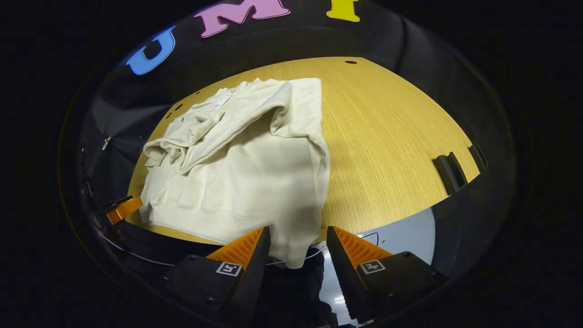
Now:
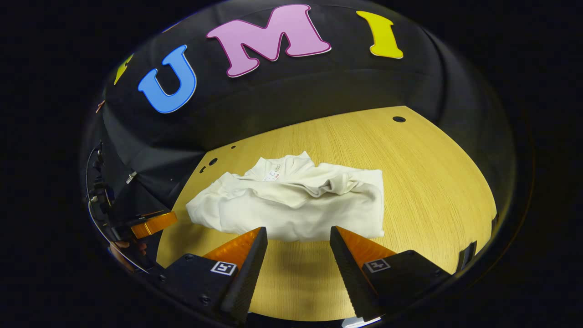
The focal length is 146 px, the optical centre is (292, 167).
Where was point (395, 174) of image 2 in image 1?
[335, 86]
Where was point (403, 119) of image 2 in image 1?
[355, 62]
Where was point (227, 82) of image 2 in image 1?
[198, 41]
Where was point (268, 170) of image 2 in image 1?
[224, 93]
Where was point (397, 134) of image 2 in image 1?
[345, 69]
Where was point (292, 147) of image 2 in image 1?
[248, 81]
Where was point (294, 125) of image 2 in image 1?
[253, 70]
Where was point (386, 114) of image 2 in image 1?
[339, 60]
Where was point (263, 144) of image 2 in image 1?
[223, 85]
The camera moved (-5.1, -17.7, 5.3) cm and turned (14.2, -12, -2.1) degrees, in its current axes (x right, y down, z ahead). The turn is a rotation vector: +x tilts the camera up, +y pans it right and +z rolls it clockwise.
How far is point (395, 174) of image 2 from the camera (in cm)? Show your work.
In image 1: (335, 86)
Lens distortion: too large to triangulate
Depth ≈ 28.5 cm
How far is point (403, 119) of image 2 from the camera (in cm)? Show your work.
In image 1: (355, 62)
Lens distortion: too large to triangulate
Depth ≈ 42.8 cm
